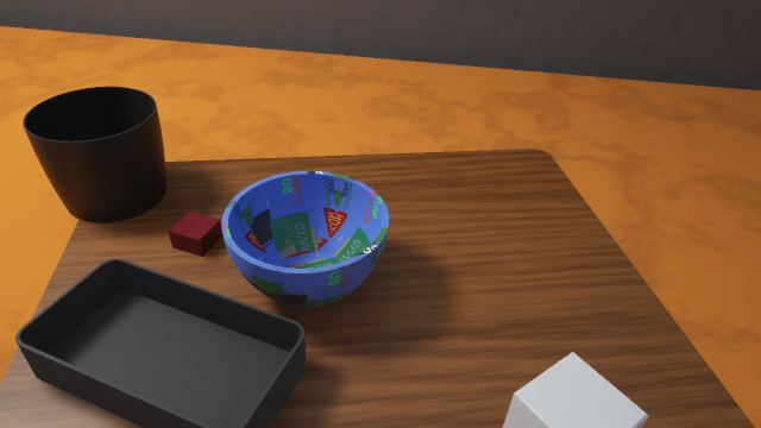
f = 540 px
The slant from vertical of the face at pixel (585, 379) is 90°.
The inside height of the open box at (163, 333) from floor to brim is 3.2 centimetres.
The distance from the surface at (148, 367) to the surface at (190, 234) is 12.0 centimetres.
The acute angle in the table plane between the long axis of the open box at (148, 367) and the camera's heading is 70°.
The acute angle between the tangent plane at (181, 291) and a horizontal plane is 90°.
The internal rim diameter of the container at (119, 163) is 10.0 centimetres.
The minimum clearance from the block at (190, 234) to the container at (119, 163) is 4.9 centimetres.
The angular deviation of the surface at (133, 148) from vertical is 2°.
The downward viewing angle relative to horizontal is 37°.
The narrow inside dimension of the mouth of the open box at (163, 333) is 8.2 centimetres.
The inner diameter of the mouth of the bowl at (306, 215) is 11.3 centimetres.
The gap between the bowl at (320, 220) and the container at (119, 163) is 10.8 centimetres.
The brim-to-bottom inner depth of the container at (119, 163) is 8.4 centimetres.
